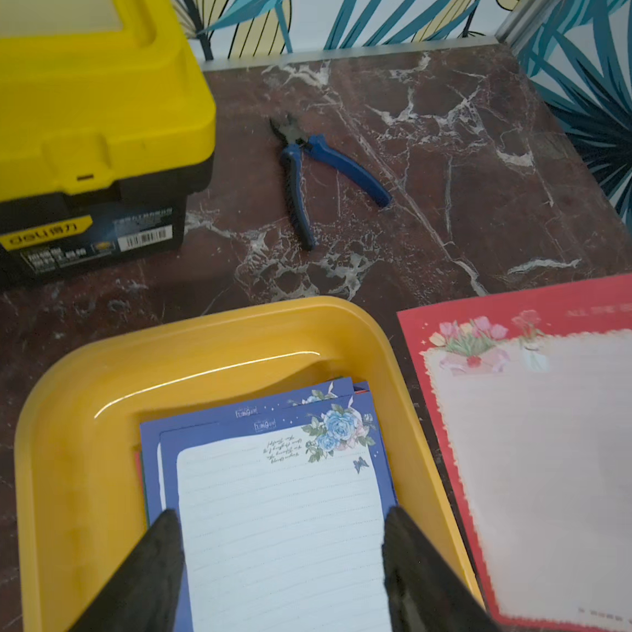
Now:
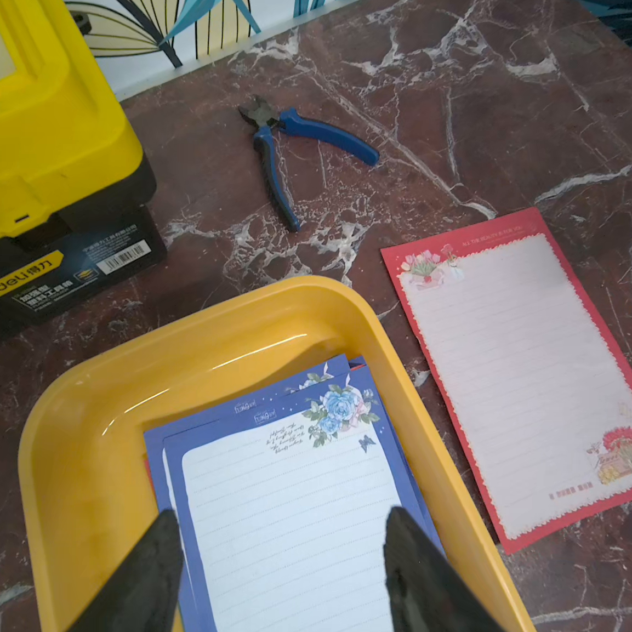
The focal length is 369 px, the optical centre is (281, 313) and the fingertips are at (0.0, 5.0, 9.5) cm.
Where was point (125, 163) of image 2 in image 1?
[201, 150]
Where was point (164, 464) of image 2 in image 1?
[158, 460]
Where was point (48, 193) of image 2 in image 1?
[121, 159]
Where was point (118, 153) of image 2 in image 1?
[199, 139]
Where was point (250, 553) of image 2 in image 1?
[237, 561]
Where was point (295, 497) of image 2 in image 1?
[286, 509]
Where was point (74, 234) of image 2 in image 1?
[113, 204]
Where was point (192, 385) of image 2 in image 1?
[195, 381]
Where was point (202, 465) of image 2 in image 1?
[197, 466]
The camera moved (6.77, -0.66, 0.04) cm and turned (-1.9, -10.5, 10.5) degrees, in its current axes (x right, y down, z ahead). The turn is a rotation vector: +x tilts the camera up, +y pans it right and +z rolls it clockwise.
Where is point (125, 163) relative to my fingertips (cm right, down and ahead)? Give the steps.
Match in image 1: (201, 150)
Lens distortion: small
Without the rotation = (201, 150) rotated by (1.9, 10.5, -10.5) degrees = (240, 151)
Parallax in x = 240 - 125 = 115 px
Pixels from centre = 240 - 281 = -41 px
Depth = (focal length * move right - pixels from centre * move ahead) / parallax = (369 * 6.77 - (-41) * 0.04) / 115 = (2498.13 - (-1.64)) / 115 = 2499.77 / 115 = 21.7 cm
Right of the camera ~ -9.2 cm
Down from the camera ~ -8.3 cm
Offset = (right, down, depth) - fingertips = (-9.2, -8.3, 21.7) - (0.0, 5.0, 9.5) = (-9.2, -13.3, 12.2) cm
Would closing now pinch that exact spot? no
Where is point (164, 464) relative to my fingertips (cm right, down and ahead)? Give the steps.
Match in image 1: (158, 460)
Lens distortion: small
Without the rotation = (158, 460) rotated by (1.9, 10.5, -10.5) degrees = (256, 454)
Parallax in x = 256 - 164 = 92 px
Pixels from centre = 256 - 281 = -25 px
Depth = (focal length * move right - pixels from centre * move ahead) / parallax = (369 * 6.77 - (-25) * 0.04) / 92 = (2498.13 - (-1)) / 92 = 2499.13 / 92 = 27.2 cm
Right of the camera ~ -8.6 cm
Down from the camera ~ 10.5 cm
Offset = (right, down, depth) - fingertips = (-8.6, 10.5, 27.2) - (0.0, 5.0, 9.5) = (-8.6, 5.5, 17.7) cm
Would closing now pinch that exact spot? no
